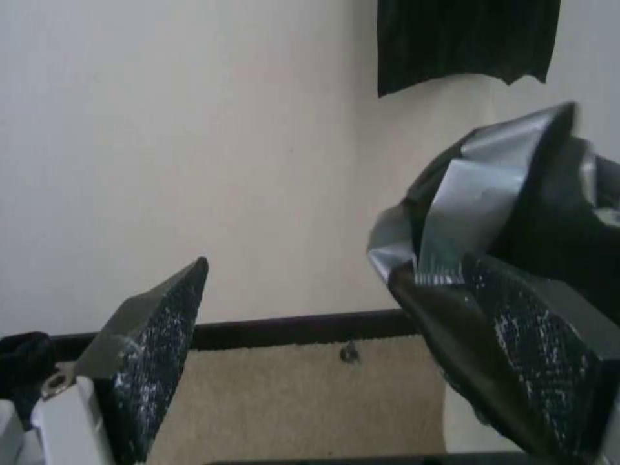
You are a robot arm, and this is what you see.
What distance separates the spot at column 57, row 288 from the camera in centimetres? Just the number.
62.5
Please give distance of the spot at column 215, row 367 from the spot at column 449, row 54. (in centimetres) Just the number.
60.6
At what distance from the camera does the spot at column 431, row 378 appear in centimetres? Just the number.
61.9
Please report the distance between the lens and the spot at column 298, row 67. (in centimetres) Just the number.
48.6
